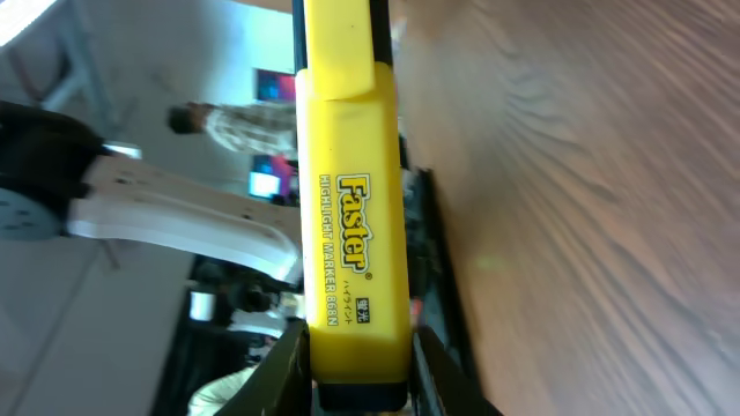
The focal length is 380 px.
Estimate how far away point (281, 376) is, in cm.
6.5
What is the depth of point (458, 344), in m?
0.371
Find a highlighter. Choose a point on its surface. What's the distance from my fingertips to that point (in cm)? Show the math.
Where the fingertips would meet: at (366, 343), depth ≈ 9.5 cm
Highlighter: at (346, 231), depth ≈ 8.4 cm
Ahead = object depth − fingertip depth = 8.4 − 9.5 = -1.1 cm
Right of the fingertips ≈ -0.4 cm
Down from the fingertips ≈ -2.9 cm
Total distance = √(ahead² + right² + down²) = √((-1.1)² + (-0.4)² + (-2.9)²) = 3.1 cm
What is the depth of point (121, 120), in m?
3.596
